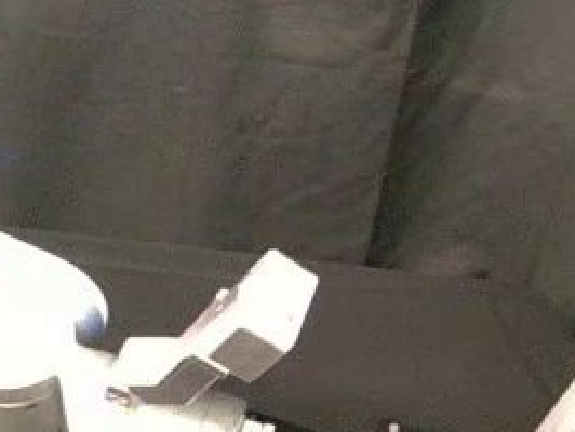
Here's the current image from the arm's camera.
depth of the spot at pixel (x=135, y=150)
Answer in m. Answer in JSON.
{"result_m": 0.822}
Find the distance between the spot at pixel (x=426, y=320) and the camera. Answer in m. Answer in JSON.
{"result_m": 0.817}
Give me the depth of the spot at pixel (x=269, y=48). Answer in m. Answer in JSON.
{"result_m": 0.774}
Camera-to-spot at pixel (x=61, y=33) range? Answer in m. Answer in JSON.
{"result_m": 0.767}
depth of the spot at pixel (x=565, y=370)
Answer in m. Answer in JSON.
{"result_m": 0.780}
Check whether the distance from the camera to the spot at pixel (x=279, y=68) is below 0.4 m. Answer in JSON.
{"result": false}
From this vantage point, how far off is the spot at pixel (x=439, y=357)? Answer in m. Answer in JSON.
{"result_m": 0.764}
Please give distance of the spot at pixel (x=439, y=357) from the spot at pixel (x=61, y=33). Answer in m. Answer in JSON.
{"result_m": 0.440}
